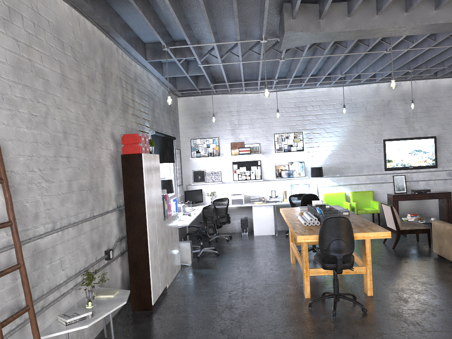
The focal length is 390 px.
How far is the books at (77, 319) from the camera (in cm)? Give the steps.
Edge pixels: (58, 320), (91, 316)
Actual size ≈ 31.0 cm
Apparent size = √((91 − 58)² + (320 − 316)²) = 33 px
Depth = focal length × actual size ÷ apparent size = 390 × 31.0 ÷ 33 = 366.4 cm
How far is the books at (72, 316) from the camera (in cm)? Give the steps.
Edge pixels: (58, 320), (90, 310)
Actual size ≈ 31.0 cm
Apparent size = √((90 − 58)² + (320 − 310)²) = 34 px
Depth = focal length × actual size ÷ apparent size = 390 × 31.0 ÷ 34 = 355.6 cm
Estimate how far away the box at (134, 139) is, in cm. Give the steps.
Edge pixels: (121, 139), (145, 138)
Actual size ≈ 31.0 cm
Apparent size = √((145 − 121)² + (139 − 138)²) = 24 px
Depth = focal length × actual size ÷ apparent size = 390 × 31.0 ÷ 24 = 503.8 cm
